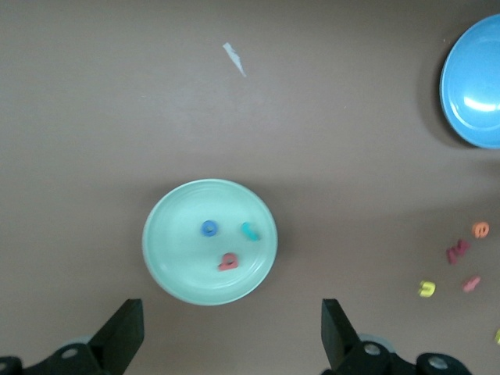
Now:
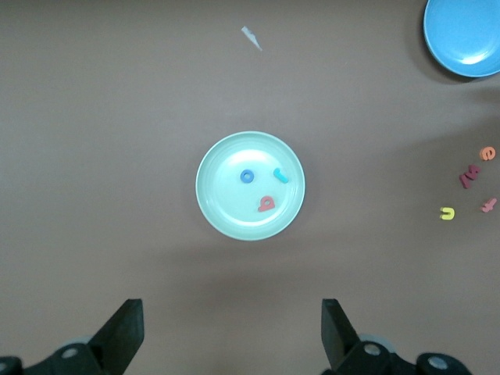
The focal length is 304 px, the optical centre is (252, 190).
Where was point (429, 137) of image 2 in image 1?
[423, 205]
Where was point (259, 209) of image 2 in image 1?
[220, 268]
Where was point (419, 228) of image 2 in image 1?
[395, 302]
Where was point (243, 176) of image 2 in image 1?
[204, 228]
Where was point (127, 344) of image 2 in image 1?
on the gripper
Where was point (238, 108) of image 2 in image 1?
[208, 144]
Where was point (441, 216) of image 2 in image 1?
[420, 291]
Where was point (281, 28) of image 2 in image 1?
[273, 52]
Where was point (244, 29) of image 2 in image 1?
[226, 46]
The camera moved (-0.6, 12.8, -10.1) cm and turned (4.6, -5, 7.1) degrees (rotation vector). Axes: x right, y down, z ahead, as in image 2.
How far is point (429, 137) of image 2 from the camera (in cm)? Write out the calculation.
Match in image 1: (423, 205)
Lens distortion: small
With the camera's turn undone = (423, 205) rotated by (-4.6, 5, -7.1) degrees = (463, 207)
Parallax in y = 207 - 137 = 70 px
Pixels from centre = 207 - 190 = 17 px
Depth = (focal length · move down - pixels from centre · move ahead) / parallax = (304 · 12.8 - 17 · (-10.1)) / 70 = (3891.2 - (-171.7)) / 70 = 4062.9 / 70 = 58.0 cm
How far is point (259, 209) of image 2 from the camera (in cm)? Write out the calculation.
Match in image 1: (220, 268)
Lens distortion: small
With the camera's turn undone = (220, 268) rotated by (-4.6, 5, -7.1) degrees = (258, 296)
Parallax in y = 296 - 209 = 87 px
Pixels from centre = 296 - 190 = 106 px
Depth = (focal length · move down - pixels from centre · move ahead) / parallax = (304 · 12.8 - 106 · (-10.1)) / 87 = (3891.2 - (-1070.6)) / 87 = 4961.8 / 87 = 57.0 cm
